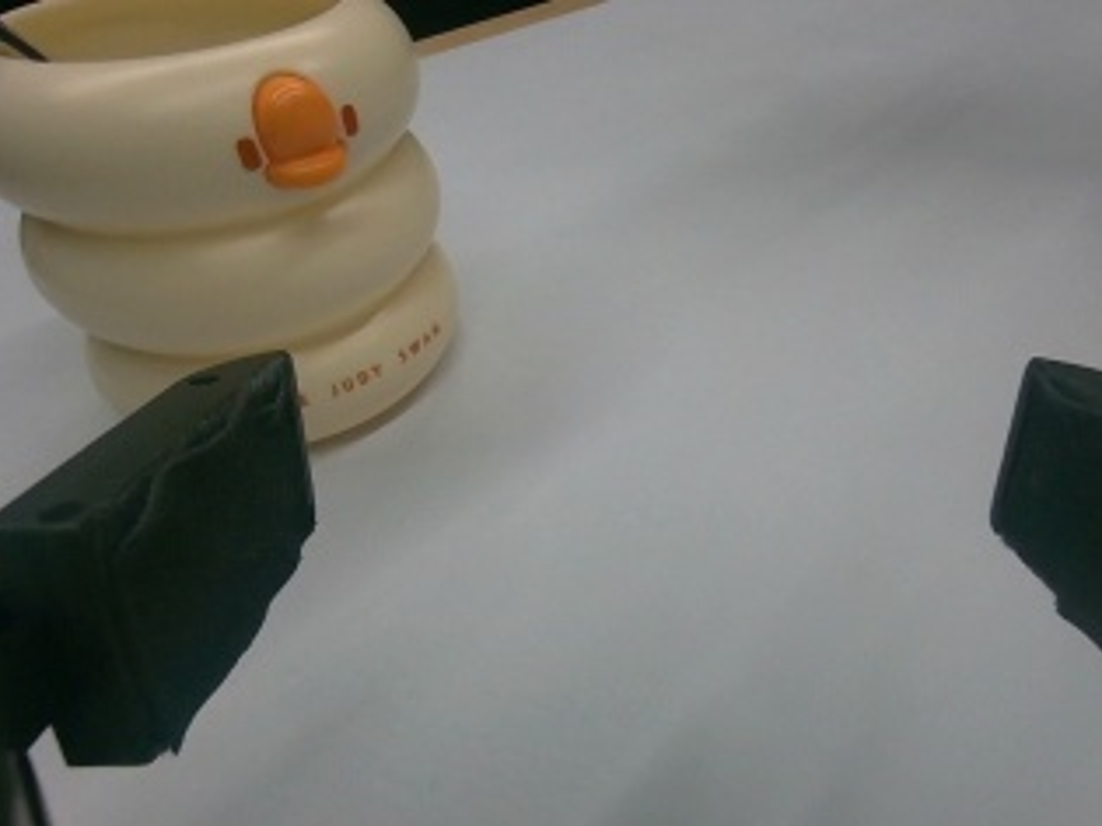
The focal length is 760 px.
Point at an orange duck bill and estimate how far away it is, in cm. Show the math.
Location: (292, 131)
Edge pixels: (257, 139), (338, 118)
Apparent span = √((338 - 257)² + (139 - 118)²) = 84 px
True span ≈ 1.7 cm
Depth = focal length × true span / apparent span = 760 × 1.7 / 84 = 15.4 cm
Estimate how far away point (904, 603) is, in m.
0.163
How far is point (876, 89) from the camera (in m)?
0.413
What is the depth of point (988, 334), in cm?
23.7
